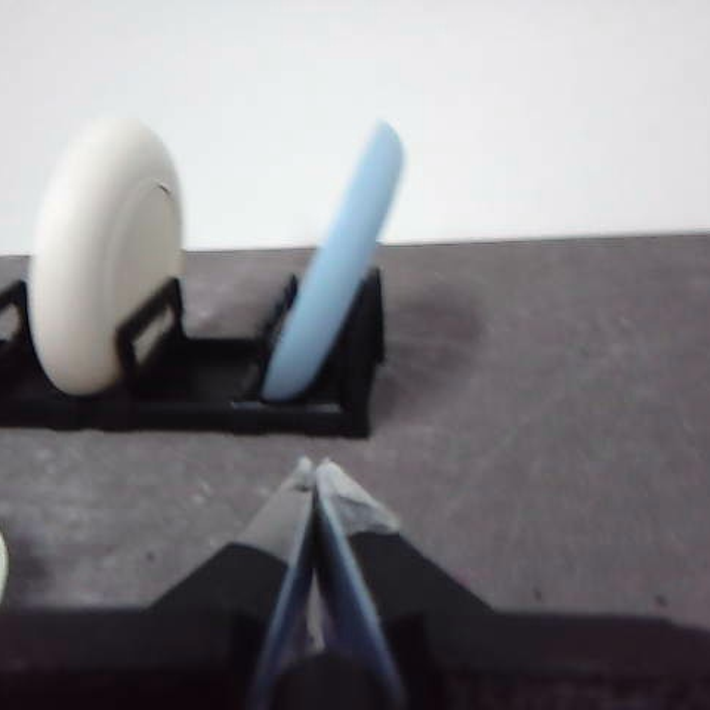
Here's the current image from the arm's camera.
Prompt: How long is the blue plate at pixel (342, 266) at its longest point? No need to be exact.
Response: About 18 cm

